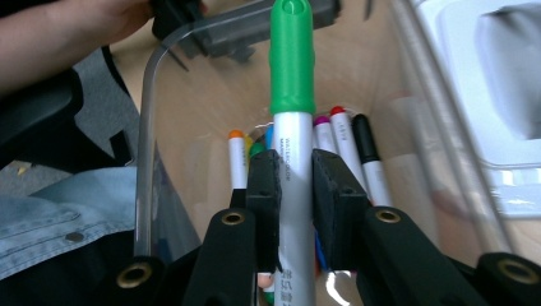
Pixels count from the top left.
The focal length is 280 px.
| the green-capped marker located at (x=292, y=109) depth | 9.7 centimeters. |
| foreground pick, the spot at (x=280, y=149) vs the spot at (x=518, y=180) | The spot at (x=280, y=149). |
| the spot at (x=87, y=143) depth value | 45.1 centimeters. |
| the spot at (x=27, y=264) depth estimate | 24.1 centimeters. |
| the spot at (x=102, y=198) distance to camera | 38.0 centimeters. |
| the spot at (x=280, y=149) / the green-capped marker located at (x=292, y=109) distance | 1.5 centimeters. |
